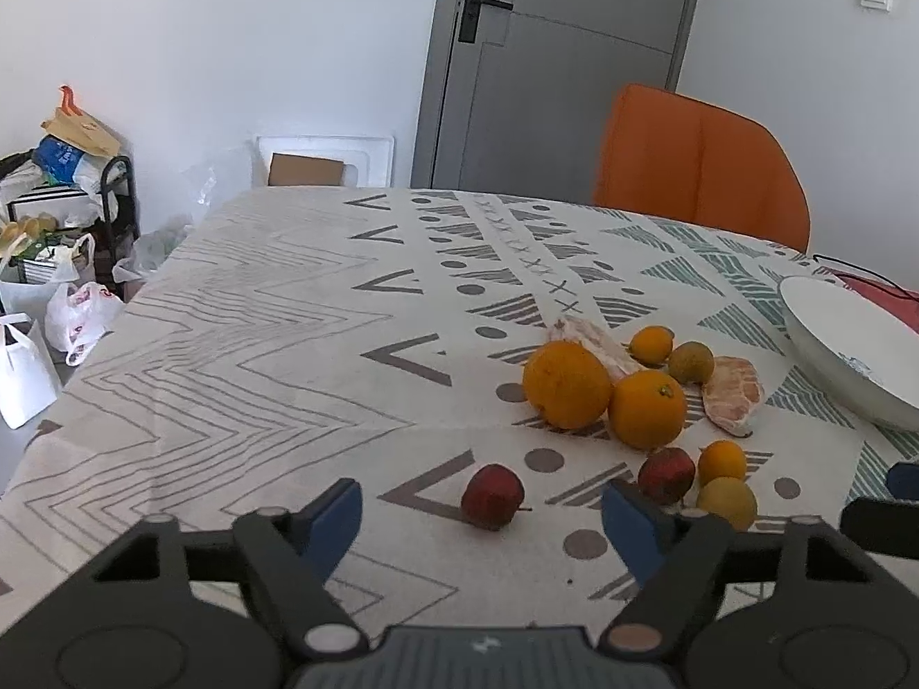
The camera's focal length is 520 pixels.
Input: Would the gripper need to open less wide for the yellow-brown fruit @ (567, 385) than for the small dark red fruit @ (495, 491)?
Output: no
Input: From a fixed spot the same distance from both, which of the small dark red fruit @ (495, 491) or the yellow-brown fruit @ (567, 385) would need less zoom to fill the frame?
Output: the yellow-brown fruit
